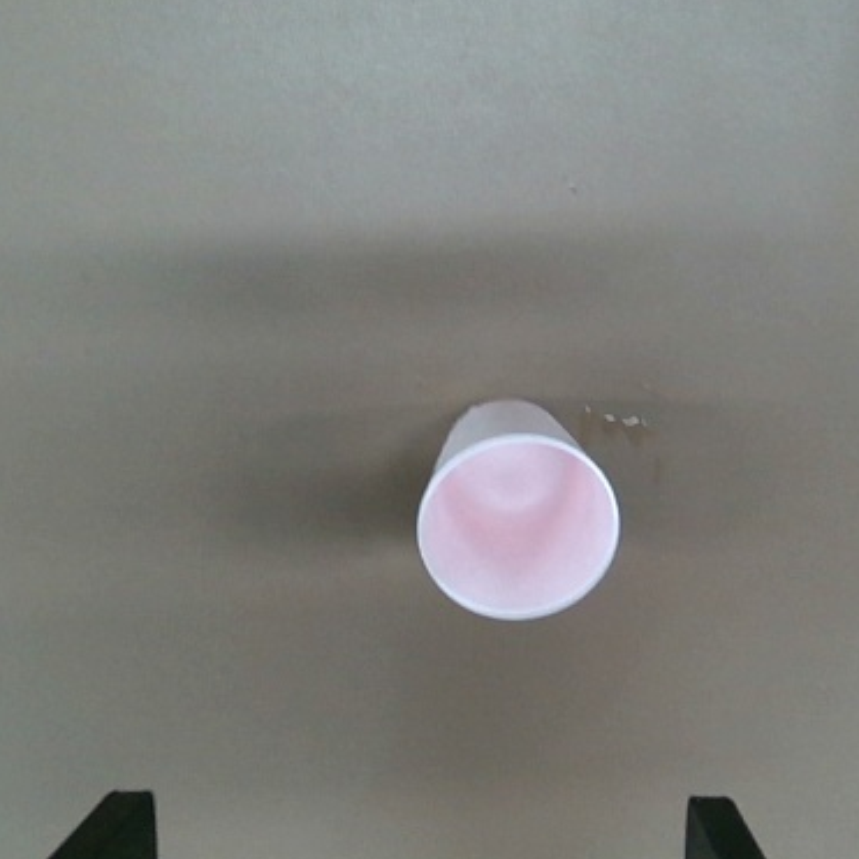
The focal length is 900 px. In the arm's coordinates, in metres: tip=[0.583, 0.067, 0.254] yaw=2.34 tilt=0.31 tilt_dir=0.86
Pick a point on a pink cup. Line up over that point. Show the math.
Pink cup: at (517, 515)
Going straight down, the gripper lands at: (438, 392)
Offset right in the picture ~ 0.033 m
Offset up in the picture ~ -0.056 m
Picture right, in the arm's axes = (cos(yaw), sin(yaw)) = (cos(2.34), sin(2.34)) = (-0.696, 0.718)
Picture up, in the arm's axes = (-sin(yaw), cos(yaw)) = (-0.718, -0.696)
Move = offset right * picture right + offset up * picture up = 0.033 * (-0.696, 0.718) + (-0.056) * (-0.718, -0.696) = (0.017, 0.063) m
Target = tip + move = (0.583, 0.067) + (0.017, 0.063) = (0.600, 0.130) m
Distance to move = sqrt(0.017**2 + 0.063**2) = 0.065 m
Lined up before moving (within 0.02 m)? 0.065 >= 0.02, so no
